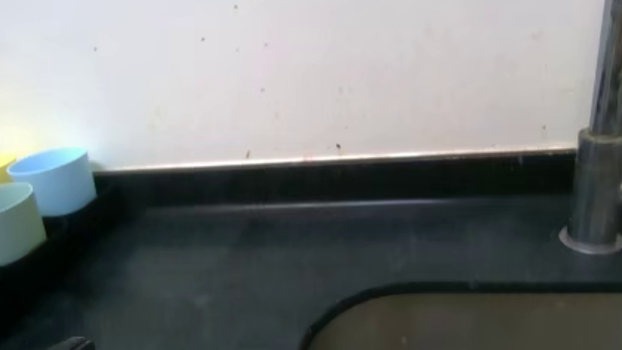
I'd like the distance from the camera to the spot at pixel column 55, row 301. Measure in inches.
17 in
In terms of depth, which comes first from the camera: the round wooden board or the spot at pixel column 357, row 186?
no round wooden board in view
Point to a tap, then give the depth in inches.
column 618, row 97, 14 in
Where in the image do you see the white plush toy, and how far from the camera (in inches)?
not in this picture
